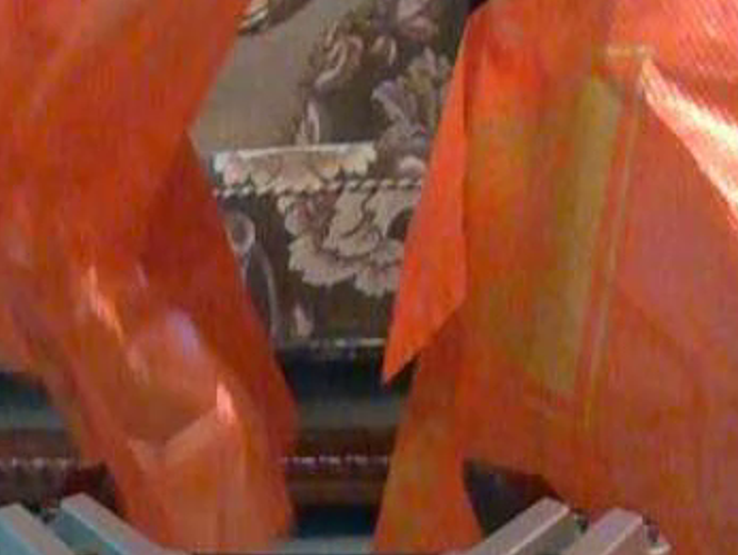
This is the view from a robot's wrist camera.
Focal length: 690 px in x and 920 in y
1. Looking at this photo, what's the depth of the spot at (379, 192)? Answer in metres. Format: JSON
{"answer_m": 0.958}
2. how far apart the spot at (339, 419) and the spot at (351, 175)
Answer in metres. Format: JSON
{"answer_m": 0.285}
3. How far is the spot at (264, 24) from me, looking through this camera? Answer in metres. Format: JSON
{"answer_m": 1.813}
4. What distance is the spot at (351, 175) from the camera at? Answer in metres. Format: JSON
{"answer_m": 0.973}
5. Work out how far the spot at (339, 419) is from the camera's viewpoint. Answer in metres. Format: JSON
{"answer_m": 1.063}
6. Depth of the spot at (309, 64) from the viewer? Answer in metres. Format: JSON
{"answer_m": 1.588}
